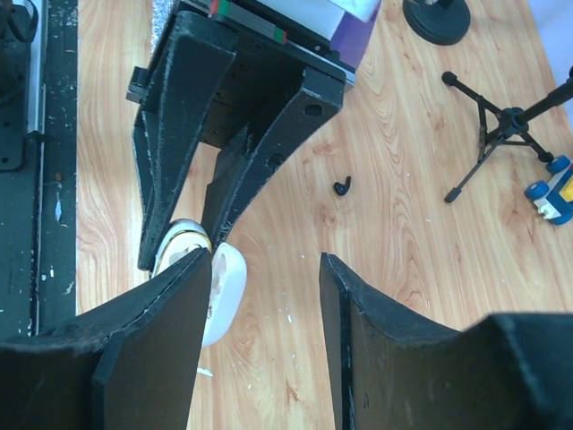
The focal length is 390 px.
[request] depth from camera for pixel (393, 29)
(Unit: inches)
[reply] 22.4 in, roughly.
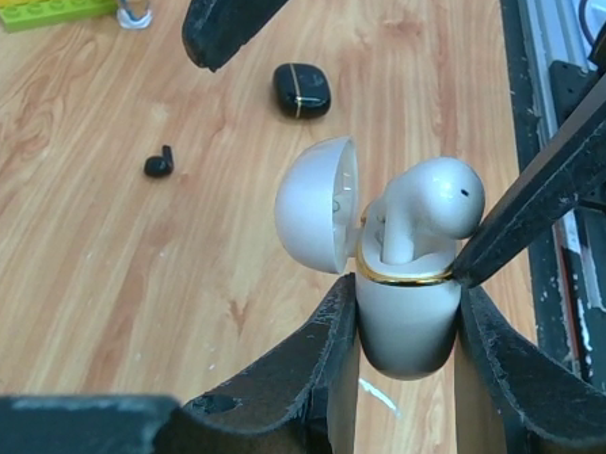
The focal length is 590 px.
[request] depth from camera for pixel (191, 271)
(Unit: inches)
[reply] 15.2 in, roughly.
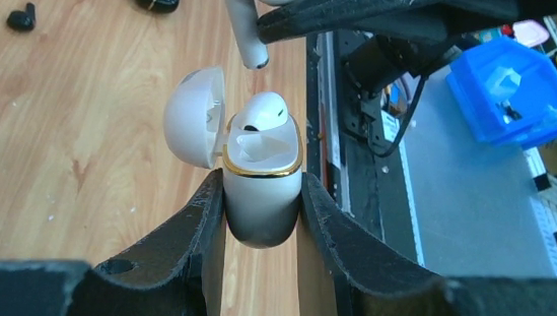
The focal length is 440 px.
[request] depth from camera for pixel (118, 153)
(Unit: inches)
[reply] 12.7 in, roughly.
